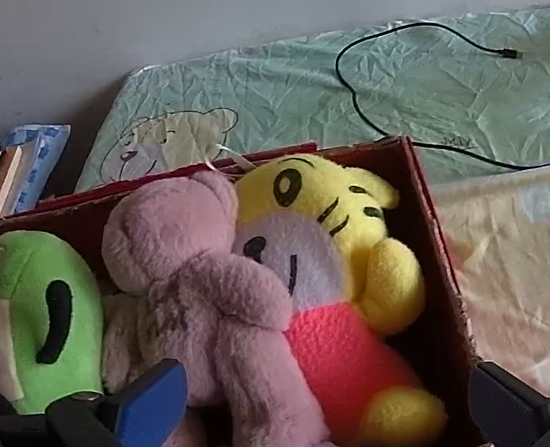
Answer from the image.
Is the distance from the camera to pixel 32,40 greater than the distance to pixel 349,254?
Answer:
Yes.
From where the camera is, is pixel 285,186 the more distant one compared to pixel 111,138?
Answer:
No.
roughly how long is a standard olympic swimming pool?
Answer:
50 metres
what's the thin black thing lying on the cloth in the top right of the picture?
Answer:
it's a black cable with a plug on the end.
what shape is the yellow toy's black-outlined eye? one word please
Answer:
oval
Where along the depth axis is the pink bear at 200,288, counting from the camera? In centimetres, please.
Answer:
The pink bear at 200,288 sits about 22.9 cm away.
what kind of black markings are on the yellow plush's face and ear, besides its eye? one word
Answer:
stripes
